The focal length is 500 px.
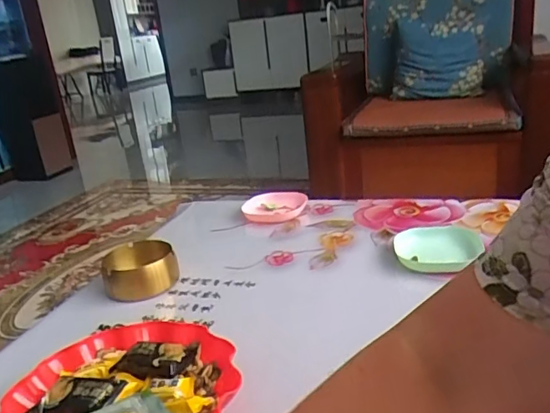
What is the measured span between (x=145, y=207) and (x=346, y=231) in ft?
6.433

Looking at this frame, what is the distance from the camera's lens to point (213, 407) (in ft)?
1.659

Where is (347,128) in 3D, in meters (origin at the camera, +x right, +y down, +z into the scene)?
(0.273, -0.295, 1.898)

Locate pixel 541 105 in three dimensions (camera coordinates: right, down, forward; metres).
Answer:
(0.853, -0.323, 1.613)

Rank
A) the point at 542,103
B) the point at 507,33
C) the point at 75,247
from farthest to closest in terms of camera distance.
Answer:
1. the point at 75,247
2. the point at 507,33
3. the point at 542,103

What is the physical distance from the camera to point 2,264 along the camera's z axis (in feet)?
7.073

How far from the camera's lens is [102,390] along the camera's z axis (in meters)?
0.504

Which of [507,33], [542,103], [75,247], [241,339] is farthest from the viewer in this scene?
[75,247]

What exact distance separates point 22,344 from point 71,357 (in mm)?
179

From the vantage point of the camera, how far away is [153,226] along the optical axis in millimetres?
2471

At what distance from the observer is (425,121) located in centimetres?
189.7

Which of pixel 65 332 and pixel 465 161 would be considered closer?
pixel 65 332

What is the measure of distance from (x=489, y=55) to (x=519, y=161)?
55.0 cm

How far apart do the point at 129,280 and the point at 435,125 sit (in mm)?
1385

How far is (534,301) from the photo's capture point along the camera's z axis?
24.9 centimetres

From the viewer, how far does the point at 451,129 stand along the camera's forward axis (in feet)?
5.908

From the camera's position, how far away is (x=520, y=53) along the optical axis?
2.120 m

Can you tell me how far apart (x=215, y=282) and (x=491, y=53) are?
1.703 meters

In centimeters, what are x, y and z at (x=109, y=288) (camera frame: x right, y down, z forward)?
(-25.1, 12.5, 76.5)

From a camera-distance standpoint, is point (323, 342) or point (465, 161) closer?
point (323, 342)

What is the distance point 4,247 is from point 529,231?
2.550 meters

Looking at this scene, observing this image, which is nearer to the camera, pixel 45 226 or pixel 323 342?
pixel 323 342

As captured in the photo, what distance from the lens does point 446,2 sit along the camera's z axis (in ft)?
6.653
